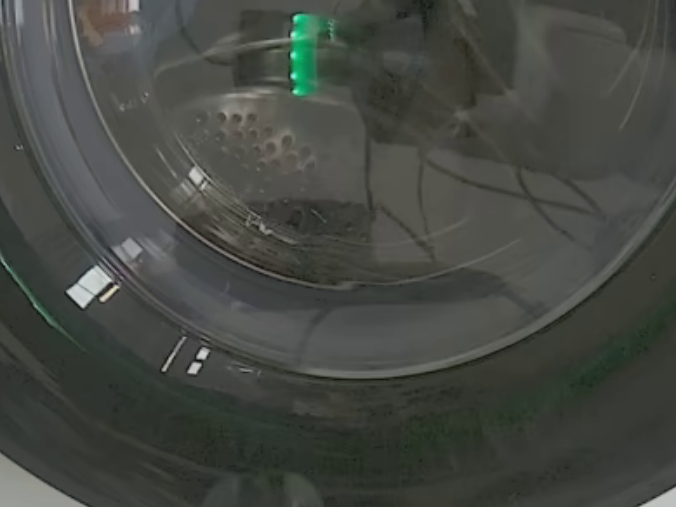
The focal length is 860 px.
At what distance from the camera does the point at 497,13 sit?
37.1cm

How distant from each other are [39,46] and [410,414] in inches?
8.94

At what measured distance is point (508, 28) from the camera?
37.2cm

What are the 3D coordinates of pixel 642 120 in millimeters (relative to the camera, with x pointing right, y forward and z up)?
(130, 378, 56)

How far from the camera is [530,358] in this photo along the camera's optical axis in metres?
0.37

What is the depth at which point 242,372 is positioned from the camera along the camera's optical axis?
38.3 cm

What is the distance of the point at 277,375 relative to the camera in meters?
0.38

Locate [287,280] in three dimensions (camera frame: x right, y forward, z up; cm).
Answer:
(-2.5, 41.3, -1.4)

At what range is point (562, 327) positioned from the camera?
1.243ft

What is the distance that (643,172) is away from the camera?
382 millimetres

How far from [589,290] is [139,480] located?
22.1 cm

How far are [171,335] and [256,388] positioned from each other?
4.6 centimetres

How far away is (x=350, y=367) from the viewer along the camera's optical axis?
39.9cm

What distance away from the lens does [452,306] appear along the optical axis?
15.89 inches

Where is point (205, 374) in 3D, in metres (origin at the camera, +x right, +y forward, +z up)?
(-0.061, 0.380, -0.056)
